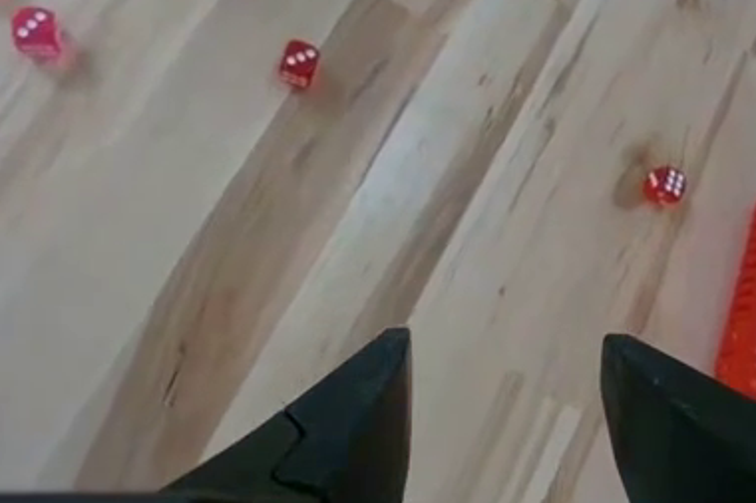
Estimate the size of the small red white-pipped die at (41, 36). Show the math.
Physical size ≈ 2.0 cm
Edge pixels: (41, 8), (41, 62)
Size in the image = 62 − 8 = 54 px
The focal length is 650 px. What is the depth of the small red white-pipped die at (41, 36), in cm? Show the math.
Distance from the camera = focal length × physical size / size in the image = 650 × 2.0 / 54 = 24.1 cm
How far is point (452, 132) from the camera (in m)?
0.284
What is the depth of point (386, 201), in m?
0.271
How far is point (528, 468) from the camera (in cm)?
27.3
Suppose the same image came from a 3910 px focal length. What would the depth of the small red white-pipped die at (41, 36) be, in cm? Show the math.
Distance from the camera = focal length × physical size / size in the image = 3910 × 2.0 / 54 = 144.8 cm
